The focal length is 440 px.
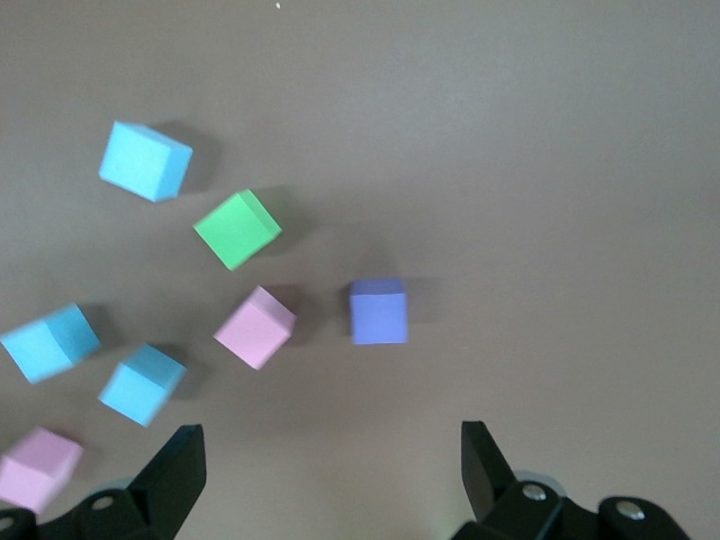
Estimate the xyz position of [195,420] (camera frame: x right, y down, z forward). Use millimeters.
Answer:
(-229, 203, 592)

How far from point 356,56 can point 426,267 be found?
0.824 feet

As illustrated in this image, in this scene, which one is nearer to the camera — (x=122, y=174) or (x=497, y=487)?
(x=497, y=487)

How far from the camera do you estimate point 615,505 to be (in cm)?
9.8

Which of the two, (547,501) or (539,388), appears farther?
(539,388)

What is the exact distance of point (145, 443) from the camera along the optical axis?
60.2 centimetres

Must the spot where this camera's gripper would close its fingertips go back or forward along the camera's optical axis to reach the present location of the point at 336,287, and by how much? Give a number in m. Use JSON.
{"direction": "forward", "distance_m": 0.377}

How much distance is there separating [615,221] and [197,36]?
520 millimetres

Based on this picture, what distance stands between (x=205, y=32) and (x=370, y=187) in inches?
9.59

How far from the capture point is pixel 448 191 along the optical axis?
508 mm

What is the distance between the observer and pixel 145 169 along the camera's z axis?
0.449m

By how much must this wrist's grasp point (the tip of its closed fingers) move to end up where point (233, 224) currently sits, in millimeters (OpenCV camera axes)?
(-126, -110, 298)

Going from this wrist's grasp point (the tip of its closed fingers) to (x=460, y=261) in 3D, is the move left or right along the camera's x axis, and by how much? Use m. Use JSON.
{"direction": "right", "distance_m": 0.130}

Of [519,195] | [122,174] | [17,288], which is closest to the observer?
[122,174]

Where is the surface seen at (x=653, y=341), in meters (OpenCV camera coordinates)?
(0.374, 0.090, 0.556)

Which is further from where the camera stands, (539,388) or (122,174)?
(539,388)

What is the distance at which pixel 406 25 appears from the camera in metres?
0.462

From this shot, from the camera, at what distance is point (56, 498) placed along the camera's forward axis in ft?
2.065

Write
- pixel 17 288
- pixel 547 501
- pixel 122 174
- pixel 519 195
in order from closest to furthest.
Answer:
1. pixel 547 501
2. pixel 122 174
3. pixel 519 195
4. pixel 17 288

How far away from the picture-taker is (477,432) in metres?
0.136

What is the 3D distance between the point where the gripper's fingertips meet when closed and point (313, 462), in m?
0.495

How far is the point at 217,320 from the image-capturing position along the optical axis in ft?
1.814

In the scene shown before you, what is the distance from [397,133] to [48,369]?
490mm

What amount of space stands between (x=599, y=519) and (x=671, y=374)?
591mm

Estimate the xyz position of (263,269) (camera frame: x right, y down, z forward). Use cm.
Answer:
(-12.1, -0.3, 53.5)

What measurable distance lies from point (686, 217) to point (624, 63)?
0.643 ft

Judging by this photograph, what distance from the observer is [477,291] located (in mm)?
540
